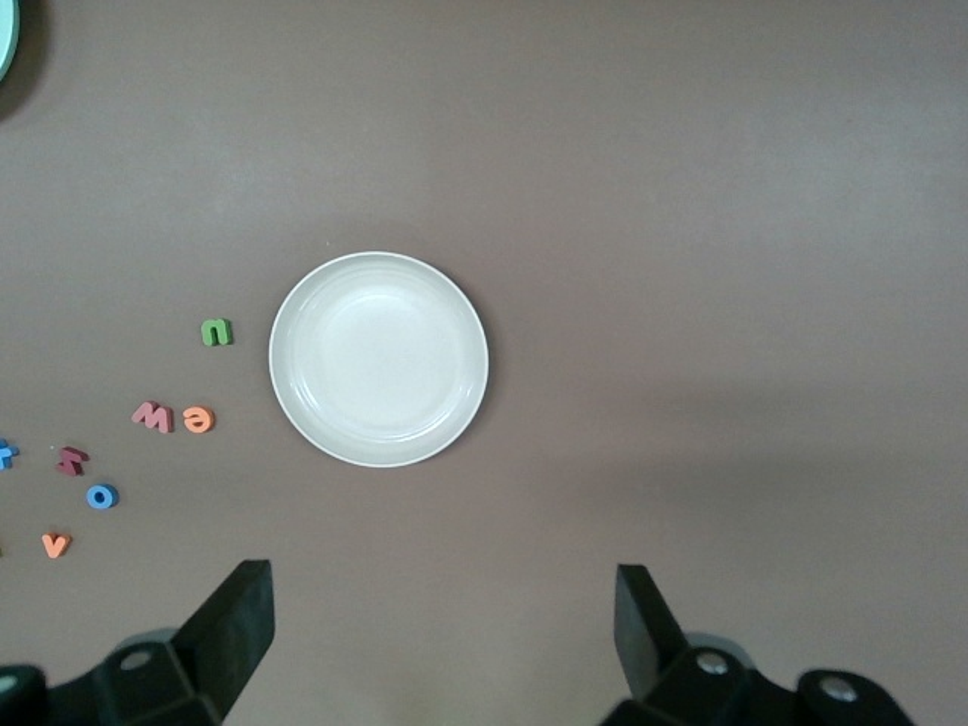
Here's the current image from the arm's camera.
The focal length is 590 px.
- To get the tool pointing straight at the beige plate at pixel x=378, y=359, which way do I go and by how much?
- 3.5 inches to the left, then 0.8 inches up
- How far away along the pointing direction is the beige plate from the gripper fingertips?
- 15.6 inches
